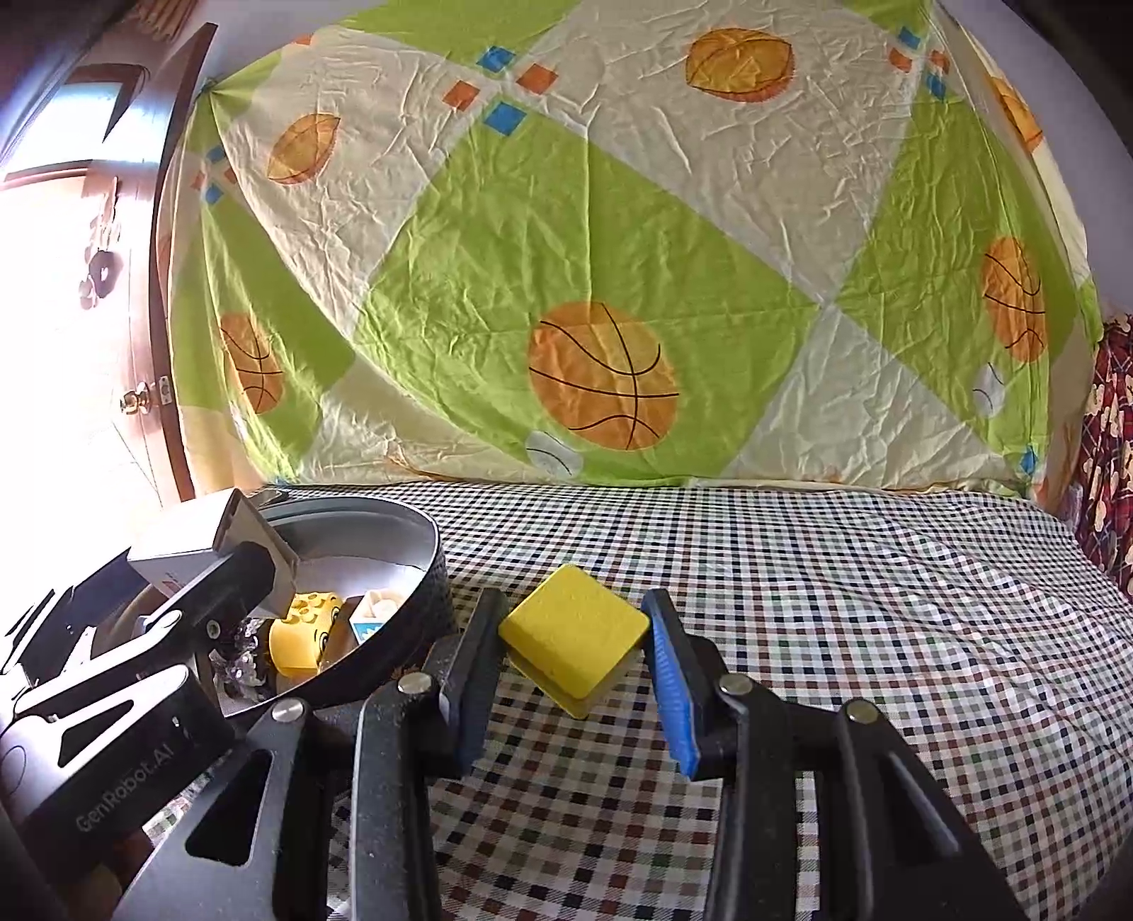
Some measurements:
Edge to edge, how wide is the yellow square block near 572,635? 32 mm
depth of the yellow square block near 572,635 104 mm
